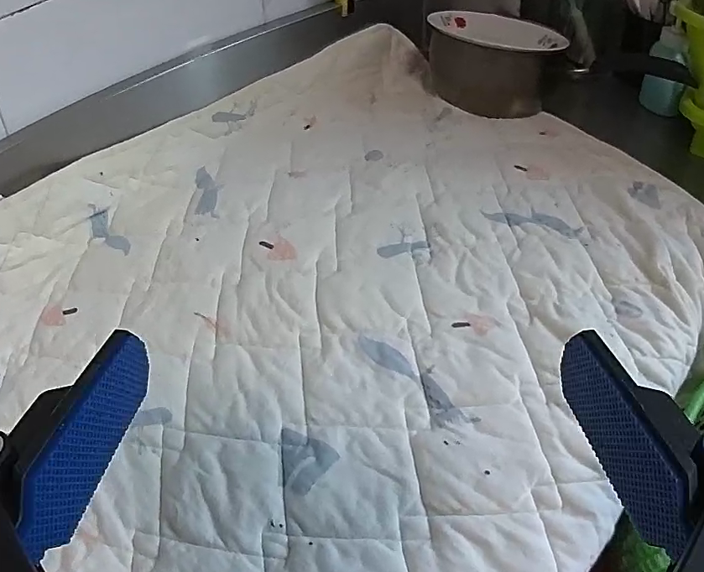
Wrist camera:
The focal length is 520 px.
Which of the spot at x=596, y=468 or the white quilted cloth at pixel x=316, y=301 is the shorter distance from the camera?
The spot at x=596, y=468 is nearer the lens.

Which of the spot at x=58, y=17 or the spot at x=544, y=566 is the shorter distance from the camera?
The spot at x=544, y=566 is nearer the lens.

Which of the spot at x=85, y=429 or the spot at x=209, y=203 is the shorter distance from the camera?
The spot at x=85, y=429 is nearer the lens.

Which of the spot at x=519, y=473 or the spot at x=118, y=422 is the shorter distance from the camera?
The spot at x=118, y=422 is nearer the lens.

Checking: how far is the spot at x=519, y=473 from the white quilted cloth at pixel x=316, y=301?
They're about 19.6 centimeters apart.

